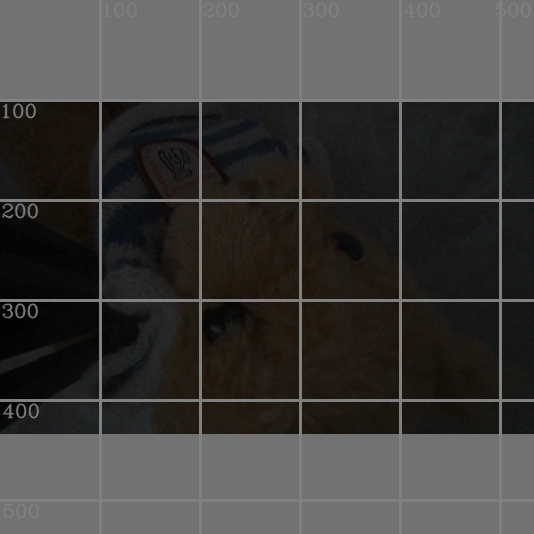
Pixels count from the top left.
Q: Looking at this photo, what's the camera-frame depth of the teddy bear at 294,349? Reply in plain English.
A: Seen from the camera, the teddy bear at 294,349 lies at a depth of 2.5 inches.
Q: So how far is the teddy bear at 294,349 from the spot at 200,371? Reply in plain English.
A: In the real scene, the teddy bear at 294,349 and the spot at 200,371 are separated by 0.9 inches, point to point.
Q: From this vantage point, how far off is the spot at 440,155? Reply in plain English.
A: The estimated depth of the spot at 440,155 from the camera is 6.9 inches.
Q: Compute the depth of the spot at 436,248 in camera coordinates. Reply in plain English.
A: In this image, the depth of the spot at 436,248 is roughly 6.5 inches.
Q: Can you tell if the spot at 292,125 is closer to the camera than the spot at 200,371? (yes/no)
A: no
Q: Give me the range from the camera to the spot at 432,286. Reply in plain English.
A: The scene depth at the spot at 432,286 is 6.3 inches.
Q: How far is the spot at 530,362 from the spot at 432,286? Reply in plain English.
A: The straight-line distance between the spot at 530,362 and the spot at 432,286 is 1.8 inches.
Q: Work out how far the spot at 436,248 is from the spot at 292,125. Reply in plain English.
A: Between the spot at 436,248 and the spot at 292,125, the distance is 4.7 inches.
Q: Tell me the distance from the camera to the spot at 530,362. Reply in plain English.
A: From the viewpoint of this photo, the spot at 530,362 is 5.7 inches away.
